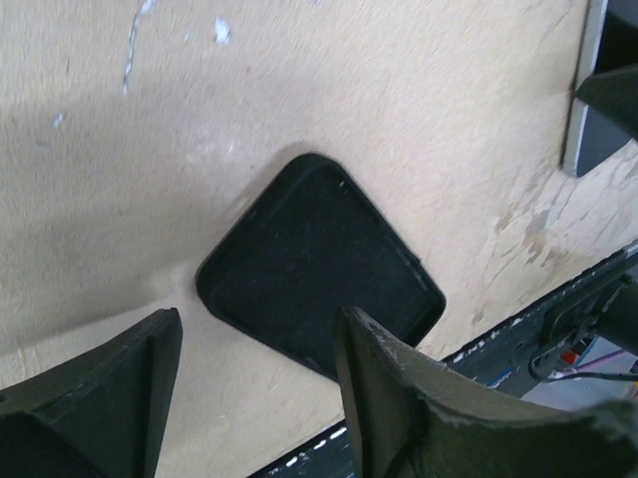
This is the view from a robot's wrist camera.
Question: tcp to the black case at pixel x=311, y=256 along the approach axis, how far
I need it in millimeters.
Answer: approximately 39 mm

Question: What's the left-right separation from the fingertips to the black case? I need it in millimeters.
Answer: right: 21 mm

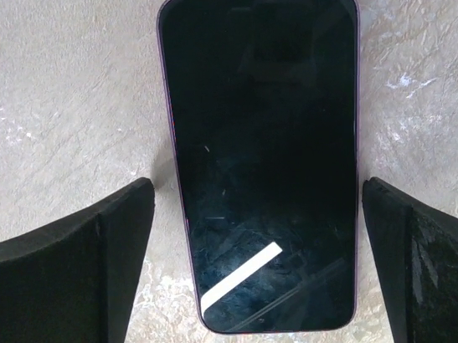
Question: tcp to the purple phone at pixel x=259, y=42 along the approach axis, how far
I need it in millimeters.
Answer: approximately 28 mm

